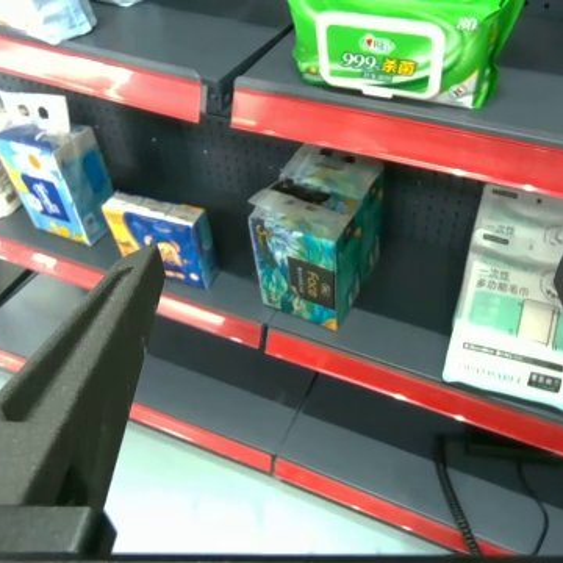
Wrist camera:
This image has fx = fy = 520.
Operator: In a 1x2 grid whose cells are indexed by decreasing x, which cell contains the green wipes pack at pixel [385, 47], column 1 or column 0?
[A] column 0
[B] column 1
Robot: A
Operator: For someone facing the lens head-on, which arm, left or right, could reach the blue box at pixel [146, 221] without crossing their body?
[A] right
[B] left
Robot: A
